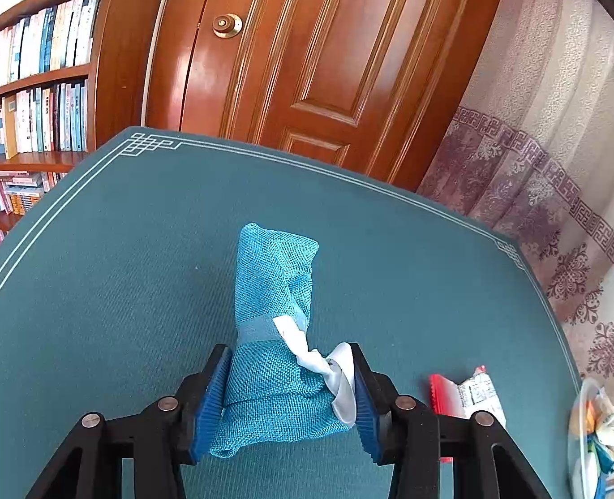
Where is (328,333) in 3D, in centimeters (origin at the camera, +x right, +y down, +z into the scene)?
(1.5, 5.8, 18.5)

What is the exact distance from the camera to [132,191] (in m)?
0.233

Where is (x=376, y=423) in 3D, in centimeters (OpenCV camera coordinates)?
(2.2, 5.1, 6.8)

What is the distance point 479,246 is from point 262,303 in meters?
0.409

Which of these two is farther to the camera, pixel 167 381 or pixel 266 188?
pixel 266 188

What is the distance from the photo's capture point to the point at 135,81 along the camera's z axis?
1.711ft

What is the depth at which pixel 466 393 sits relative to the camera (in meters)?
0.149

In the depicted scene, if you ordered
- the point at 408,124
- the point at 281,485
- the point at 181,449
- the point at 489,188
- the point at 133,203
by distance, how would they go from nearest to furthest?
the point at 181,449 → the point at 281,485 → the point at 133,203 → the point at 489,188 → the point at 408,124

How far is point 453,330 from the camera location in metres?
0.229

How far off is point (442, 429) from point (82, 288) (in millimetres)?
217

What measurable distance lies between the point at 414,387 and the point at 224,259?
17.4 centimetres

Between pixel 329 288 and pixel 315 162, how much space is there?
236 mm

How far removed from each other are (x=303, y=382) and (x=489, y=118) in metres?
0.620

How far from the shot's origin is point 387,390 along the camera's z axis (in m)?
0.083

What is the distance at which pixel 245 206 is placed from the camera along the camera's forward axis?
26.3cm

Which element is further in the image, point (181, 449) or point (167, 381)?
point (167, 381)

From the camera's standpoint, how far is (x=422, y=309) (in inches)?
9.24

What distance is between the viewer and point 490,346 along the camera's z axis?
228mm

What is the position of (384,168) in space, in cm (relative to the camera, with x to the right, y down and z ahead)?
(23.3, -24.5, 78.3)

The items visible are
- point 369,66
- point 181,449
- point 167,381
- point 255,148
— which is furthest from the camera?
point 369,66

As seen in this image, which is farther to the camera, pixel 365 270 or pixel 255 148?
pixel 255 148

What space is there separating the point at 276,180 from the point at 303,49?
0.492 metres

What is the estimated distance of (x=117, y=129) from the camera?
520mm
